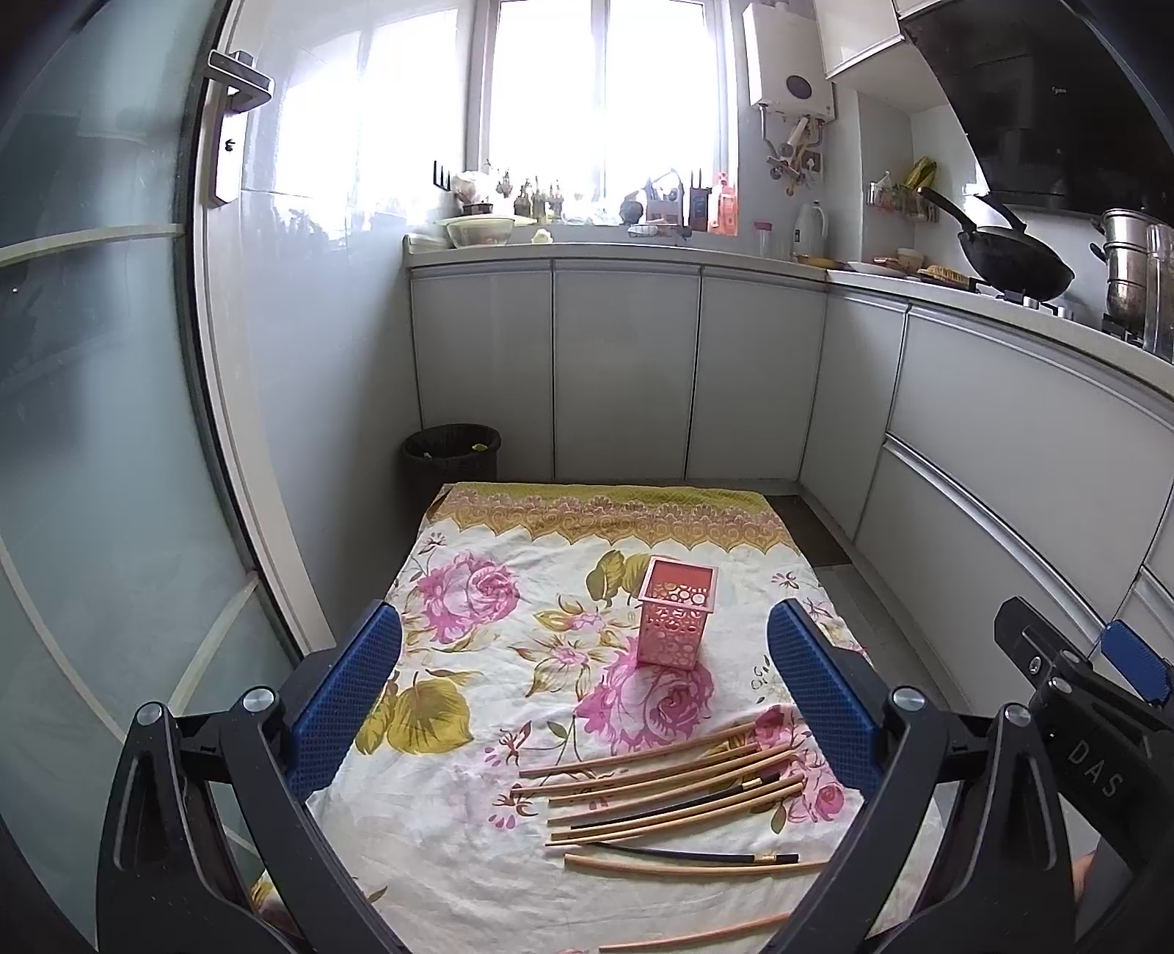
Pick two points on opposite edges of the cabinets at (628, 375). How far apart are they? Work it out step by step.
Actual size ≈ 40.0 cm
Edges: (554, 373), (693, 377)
Size in the image = sqrt((693 - 554)^2 + (377 - 373)^2) = 139 px
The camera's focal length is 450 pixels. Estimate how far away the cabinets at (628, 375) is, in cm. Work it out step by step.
Depth = focal length * actual size / size in the image = 450 * 40.0 / 139 = 129.5 cm
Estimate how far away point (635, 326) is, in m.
1.195
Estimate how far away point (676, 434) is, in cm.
134.5
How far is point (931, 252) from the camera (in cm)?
114.9
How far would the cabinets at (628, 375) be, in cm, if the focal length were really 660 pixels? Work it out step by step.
Depth = focal length * actual size / size in the image = 660 * 40.0 / 139 = 189.9 cm
